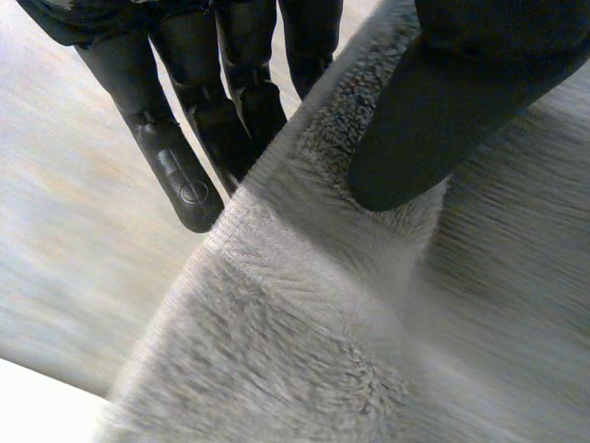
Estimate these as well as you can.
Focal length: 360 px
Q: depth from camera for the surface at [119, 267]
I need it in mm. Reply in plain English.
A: Looking through the camera, the surface at [119, 267] is about 555 mm away.
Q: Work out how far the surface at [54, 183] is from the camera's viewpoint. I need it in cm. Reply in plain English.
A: Looking through the camera, the surface at [54, 183] is about 52.2 cm away.
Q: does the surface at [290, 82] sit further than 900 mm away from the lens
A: No.
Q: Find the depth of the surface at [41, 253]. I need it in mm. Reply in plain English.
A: Along the camera's viewing axis, the surface at [41, 253] is 530 mm out.
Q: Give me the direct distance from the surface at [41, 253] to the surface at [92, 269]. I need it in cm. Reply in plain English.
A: The distance from the surface at [41, 253] to the surface at [92, 269] is 7.4 cm.
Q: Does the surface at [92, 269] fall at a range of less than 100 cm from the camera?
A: Yes.
